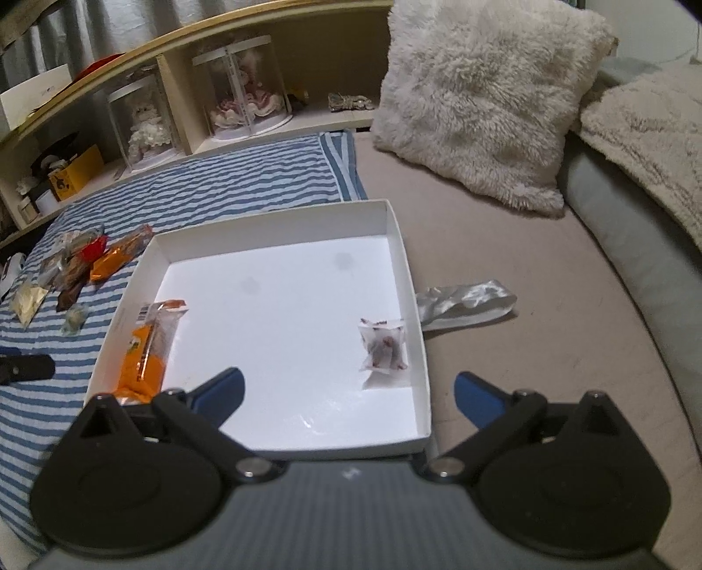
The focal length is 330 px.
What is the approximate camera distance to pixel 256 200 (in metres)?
0.465

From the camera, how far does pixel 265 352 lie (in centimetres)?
30.7

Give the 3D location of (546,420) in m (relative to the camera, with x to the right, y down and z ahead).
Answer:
(0.056, 0.035, 0.076)

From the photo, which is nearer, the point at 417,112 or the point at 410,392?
the point at 410,392

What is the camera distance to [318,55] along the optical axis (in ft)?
2.232

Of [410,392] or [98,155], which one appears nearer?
[410,392]

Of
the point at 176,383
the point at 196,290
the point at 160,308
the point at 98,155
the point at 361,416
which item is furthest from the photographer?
the point at 98,155

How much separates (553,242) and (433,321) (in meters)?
0.238

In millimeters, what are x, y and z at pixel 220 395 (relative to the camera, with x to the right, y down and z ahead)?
(-48, 36, 109)

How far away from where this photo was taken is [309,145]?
561 mm

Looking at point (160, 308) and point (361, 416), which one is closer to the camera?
point (361, 416)

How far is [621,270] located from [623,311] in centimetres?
6.4

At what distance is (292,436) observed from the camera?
0.829ft

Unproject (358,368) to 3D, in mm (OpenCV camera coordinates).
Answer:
(6, 63, 289)

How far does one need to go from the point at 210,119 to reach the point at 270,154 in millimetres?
246

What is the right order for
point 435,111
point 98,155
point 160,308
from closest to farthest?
point 160,308, point 435,111, point 98,155

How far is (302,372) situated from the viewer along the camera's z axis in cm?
29.1

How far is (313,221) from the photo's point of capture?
384 millimetres

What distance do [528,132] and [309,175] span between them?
33.6cm

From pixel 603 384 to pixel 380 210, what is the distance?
0.323 metres

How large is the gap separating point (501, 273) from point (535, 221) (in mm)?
136

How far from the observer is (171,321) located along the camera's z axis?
327mm

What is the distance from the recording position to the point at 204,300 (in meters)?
0.360
